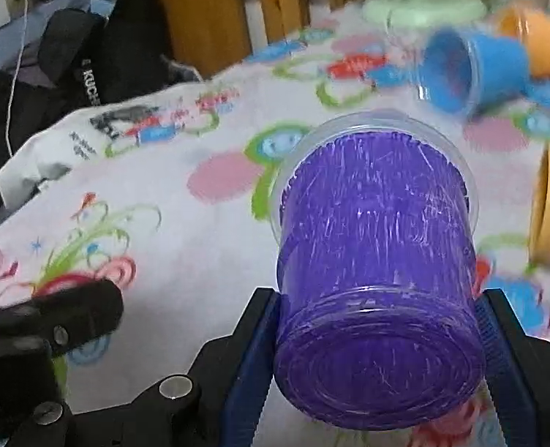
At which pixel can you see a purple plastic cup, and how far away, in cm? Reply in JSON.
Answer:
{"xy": [375, 263], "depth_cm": 9.6}

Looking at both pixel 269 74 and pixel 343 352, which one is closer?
pixel 343 352

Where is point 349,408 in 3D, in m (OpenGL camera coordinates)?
(0.017, -0.046, -0.105)

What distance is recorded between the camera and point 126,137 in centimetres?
39.8

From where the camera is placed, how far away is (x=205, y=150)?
0.355 meters

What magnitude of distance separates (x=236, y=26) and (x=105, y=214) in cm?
69.7

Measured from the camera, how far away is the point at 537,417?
0.210 feet

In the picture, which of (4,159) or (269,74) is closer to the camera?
(269,74)

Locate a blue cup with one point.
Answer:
(474, 80)

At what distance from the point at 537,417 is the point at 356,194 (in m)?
0.070

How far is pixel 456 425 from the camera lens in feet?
0.516

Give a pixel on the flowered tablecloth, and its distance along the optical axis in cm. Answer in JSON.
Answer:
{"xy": [207, 249], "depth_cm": 26.7}

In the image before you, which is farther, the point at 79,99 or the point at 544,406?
the point at 79,99

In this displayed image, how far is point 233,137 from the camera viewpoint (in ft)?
1.184

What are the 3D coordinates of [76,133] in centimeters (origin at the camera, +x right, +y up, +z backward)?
(-27.6, 11.3, -56.6)

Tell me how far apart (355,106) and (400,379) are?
1.000 feet

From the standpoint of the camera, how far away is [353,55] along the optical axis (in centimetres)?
45.6

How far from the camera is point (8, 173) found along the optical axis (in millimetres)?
622

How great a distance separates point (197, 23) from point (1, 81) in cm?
51.9

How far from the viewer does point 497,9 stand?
53.8cm
